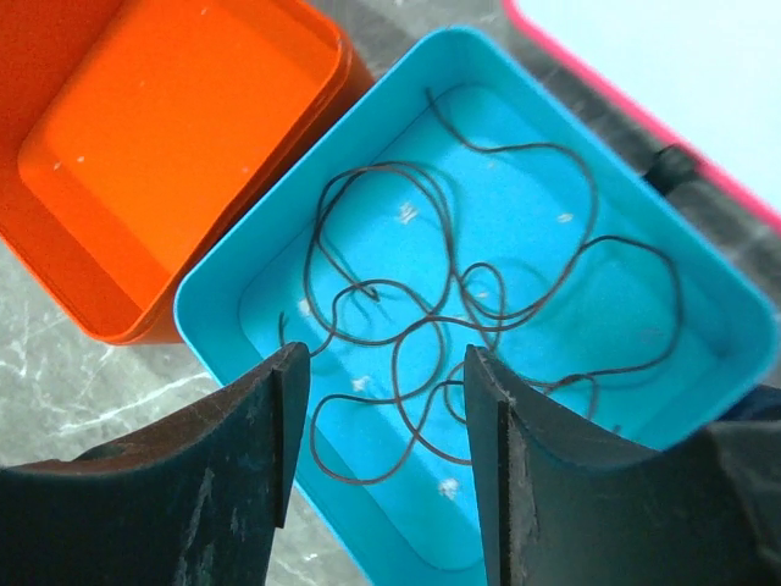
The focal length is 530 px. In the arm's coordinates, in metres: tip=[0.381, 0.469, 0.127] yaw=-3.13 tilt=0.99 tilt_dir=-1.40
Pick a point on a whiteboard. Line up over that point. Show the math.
Whiteboard: at (771, 79)
Spot straight below the gripper: (452, 351)
Offset right in the picture ≈ 0.125 m
Offset up in the picture ≈ 0.098 m
Picture right, in the arm's axes = (cos(yaw), sin(yaw)) = (cos(-3.13), sin(-3.13)) = (-1.000, -0.012)
Picture up, in the arm's axes = (-sin(yaw), cos(yaw)) = (0.012, -1.000)
Move = offset right × picture right + offset up × picture up = 0.125 × (-1.000, -0.012) + 0.098 × (0.012, -1.000) = (-0.124, -0.100) m
Target = tip + move = (0.381, 0.469) + (-0.124, -0.100) = (0.257, 0.369) m
Length of the move = √((-0.124)² + (-0.100)²) = 0.159 m
Lined up before the move (within 0.02 m)? 0.159 ≥ 0.02, so no
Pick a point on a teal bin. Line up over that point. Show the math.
Teal bin: at (402, 521)
Spot straight below the gripper: (452, 351)
Offset right in the picture ≈ -0.026 m
Offset up in the picture ≈ -0.085 m
Picture right, in the arm's axes = (cos(yaw), sin(yaw)) = (cos(-3.13), sin(-3.13)) = (-1.000, -0.012)
Picture up, in the arm's axes = (-sin(yaw), cos(yaw)) = (0.012, -1.000)
Move = offset right × picture right + offset up × picture up = -0.026 × (-1.000, -0.012) + (-0.085) × (0.012, -1.000) = (0.025, 0.085) m
Target = tip + move = (0.381, 0.469) + (0.025, 0.085) = (0.406, 0.554) m
Length of the move = √(0.025² + 0.085²) = 0.089 m
Lined up before the move (within 0.02 m)? 0.089 ≥ 0.02, so no
